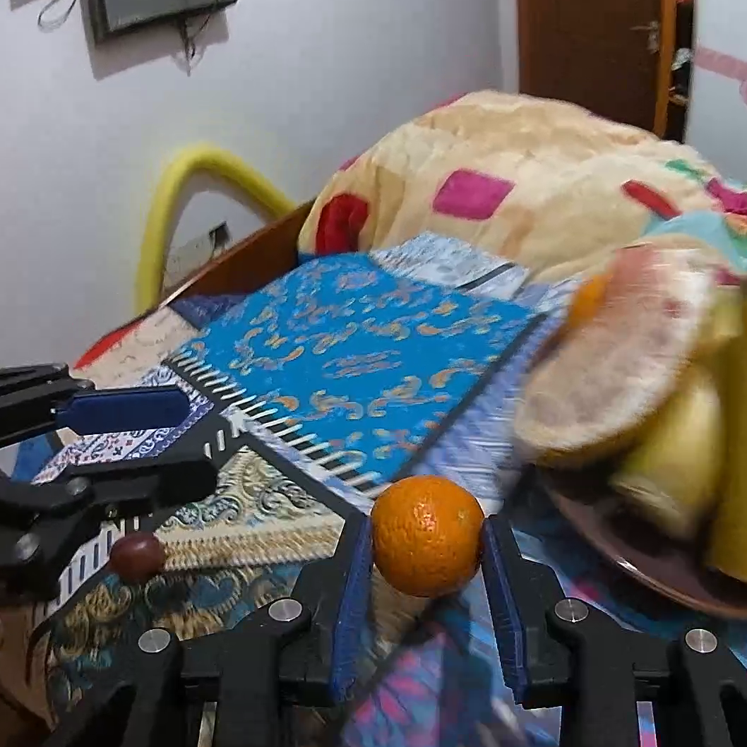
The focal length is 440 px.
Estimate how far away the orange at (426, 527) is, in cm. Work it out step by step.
Physical size ≈ 3.3 cm
Opposite edges: (420, 596), (431, 477)
Size in pixels = √((431 − 420)² + (596 − 477)²) = 120 px
Distance from the camera = focal length × physical size / size in pixels = 440 × 3.3 / 120 = 12.1 cm
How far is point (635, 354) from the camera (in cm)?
14.1
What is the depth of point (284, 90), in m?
1.04
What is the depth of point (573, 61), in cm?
170.5
